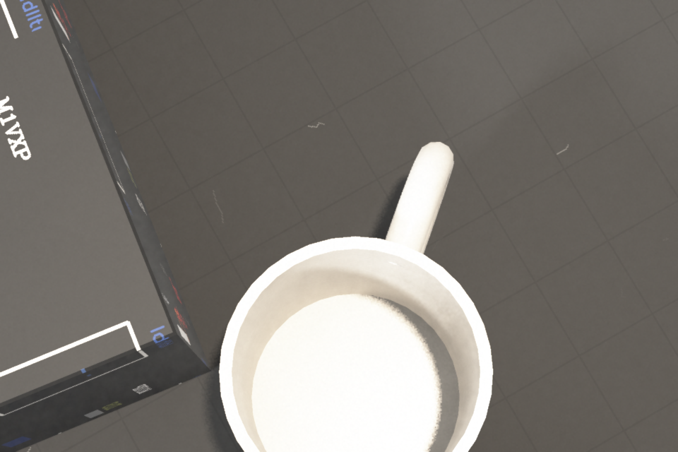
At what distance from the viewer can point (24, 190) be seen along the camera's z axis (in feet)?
1.298

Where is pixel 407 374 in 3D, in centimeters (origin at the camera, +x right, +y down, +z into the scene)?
(2.1, 4.4, 47.7)

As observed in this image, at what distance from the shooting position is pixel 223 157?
0.494 metres

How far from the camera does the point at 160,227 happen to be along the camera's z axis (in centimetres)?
49.0

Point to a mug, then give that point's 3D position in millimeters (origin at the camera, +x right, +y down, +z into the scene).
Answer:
(361, 342), at (7, 35, 479)

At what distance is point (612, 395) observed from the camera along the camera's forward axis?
1.574ft

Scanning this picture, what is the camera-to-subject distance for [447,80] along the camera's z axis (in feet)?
1.635

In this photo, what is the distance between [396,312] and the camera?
18.93 inches

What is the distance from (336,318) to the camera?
0.481 m

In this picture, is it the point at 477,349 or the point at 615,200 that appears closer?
the point at 477,349

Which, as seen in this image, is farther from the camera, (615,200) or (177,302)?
(615,200)

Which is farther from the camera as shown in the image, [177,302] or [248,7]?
[248,7]

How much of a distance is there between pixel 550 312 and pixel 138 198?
129mm

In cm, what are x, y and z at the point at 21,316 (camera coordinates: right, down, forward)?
(-7.7, 2.2, 39.0)

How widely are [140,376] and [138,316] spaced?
0.156ft

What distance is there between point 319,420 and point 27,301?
11.7 cm

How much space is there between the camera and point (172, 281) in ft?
1.541

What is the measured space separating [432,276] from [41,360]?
9.9cm
